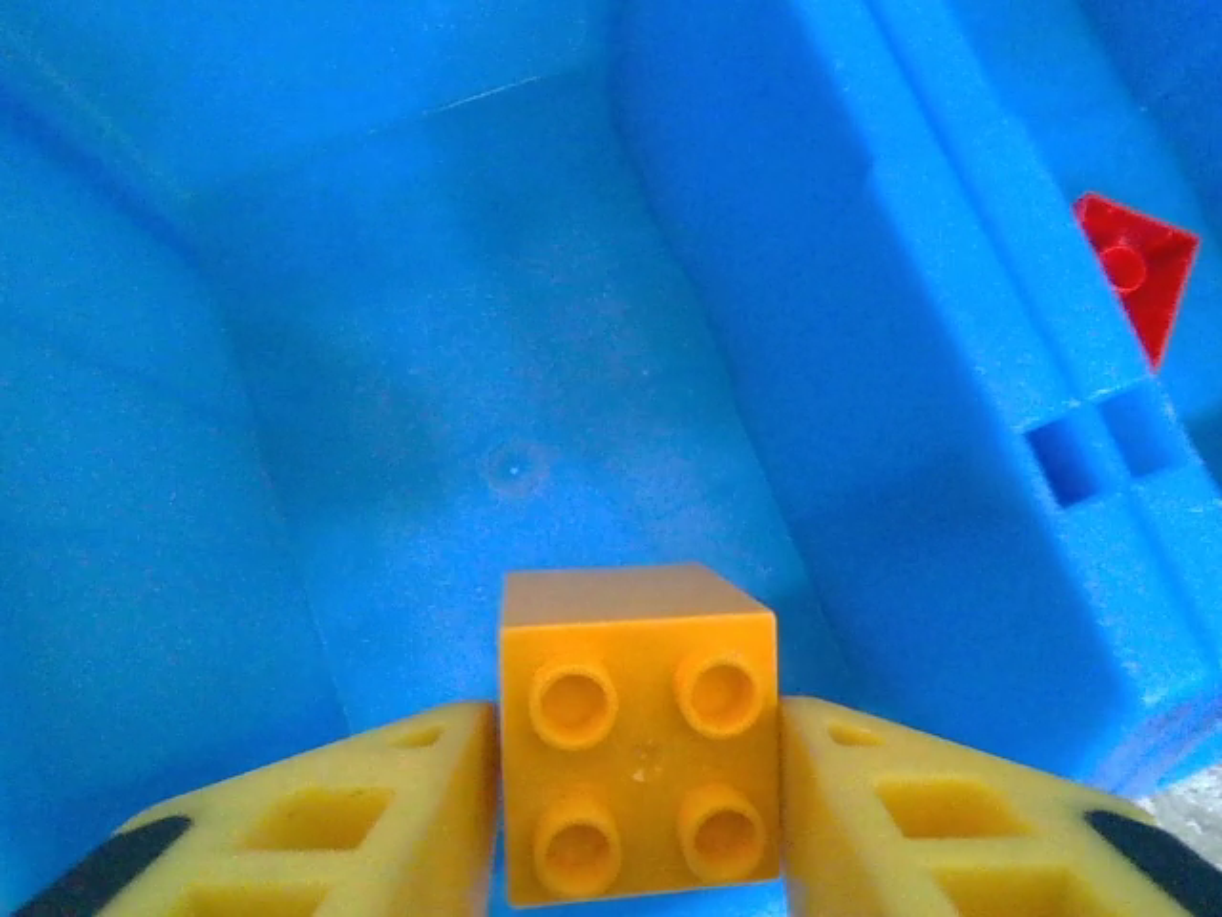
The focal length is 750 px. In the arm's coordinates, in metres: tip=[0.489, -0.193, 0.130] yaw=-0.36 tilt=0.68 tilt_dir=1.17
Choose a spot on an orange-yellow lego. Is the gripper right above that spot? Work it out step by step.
Orange-yellow lego: pixel (638, 669)
Going straight down, the gripper lands at: (630, 741)
Error right in the image ≈ 0.001 m
Error up in the image ≈ 0.009 m
Image right, in the arm's axes = (cos(yaw), sin(yaw)) = (cos(-0.36), sin(-0.36)) = (0.936, -0.352)
Image up, in the arm's axes = (-sin(yaw), cos(yaw)) = (0.352, 0.936)
Move = error right × image right + error up × image up = 0.001 × (0.936, -0.352) + 0.009 × (0.352, 0.936) = (0.004, 0.008) m
New position = tip + move = (0.489, -0.193) + (0.004, 0.008) = (0.493, -0.185) m
Distance to move = √(0.004² + 0.008²) = 0.009 m
Lined up (within 0.02 m)? 0.009 < 0.02, so yes
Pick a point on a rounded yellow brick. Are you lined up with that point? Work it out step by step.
Rounded yellow brick: pixel (579, 854)
Going straight down, the gripper lands at: (630, 741)
Error right in the image ≈ -0.005 m
Error up in the image ≈ -0.012 m
Image right, in the arm's axes = (cos(yaw), sin(yaw)) = (cos(-0.36), sin(-0.36)) = (0.936, -0.352)
Image up, in the arm's axes = (-sin(yaw), cos(yaw)) = (0.352, 0.936)
Move = error right × image right + error up × image up = -0.005 × (0.936, -0.352) + (-0.012) × (0.352, 0.936) = (-0.009, -0.009) m
New position = tip + move = (0.489, -0.193) + (-0.009, -0.009) = (0.480, -0.202) m
Distance to move = √((-0.009)² + (-0.009)²) = 0.013 m
Lined up (within 0.02 m)? 0.013 < 0.02, so yes
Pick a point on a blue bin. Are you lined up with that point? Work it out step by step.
Blue bin: pixel (401, 304)
Going straight down, the gripper lands at: (630, 741)
Error right in the image ≈ -0.062 m
Error up in the image ≈ 0.104 m
Image right, in the arm's axes = (cos(yaw), sin(yaw)) = (cos(-0.36), sin(-0.36)) = (0.936, -0.352)
Image up, in the arm's axes = (-sin(yaw), cos(yaw)) = (0.352, 0.936)
Move = error right × image right + error up × image up = -0.062 × (0.936, -0.352) + 0.104 × (0.352, 0.936) = (-0.021, 0.119) m
New position = tip + move = (0.489, -0.193) + (-0.021, 0.119) = (0.468, -0.074) m
Distance to move = √((-0.021)² + 0.119²) = 0.121 m
Lined up (within 0.02 m)? 0.121 ≥ 0.02, so no
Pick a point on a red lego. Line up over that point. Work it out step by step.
Red lego: pixel (1148, 256)
Going straight down, the gripper lands at: (630, 741)
Error right in the image ≈ 0.139 m
Error up in the image ≈ 0.110 m
Image right, in the arm's axes = (cos(yaw), sin(yaw)) = (cos(-0.36), sin(-0.36)) = (0.936, -0.352)
Image up, in the arm's axes = (-sin(yaw), cos(yaw)) = (0.352, 0.936)
Move = error right × image right + error up × image up = 0.139 × (0.936, -0.352) + 0.110 × (0.352, 0.936) = (0.169, 0.054) m
New position = tip + move = (0.489, -0.193) + (0.169, 0.054) = (0.658, -0.139) m
Distance to move = √(0.169² + 0.054²) = 0.177 m
Lined up to begin with (within 0.02 m)? 0.177 ≥ 0.02, so no
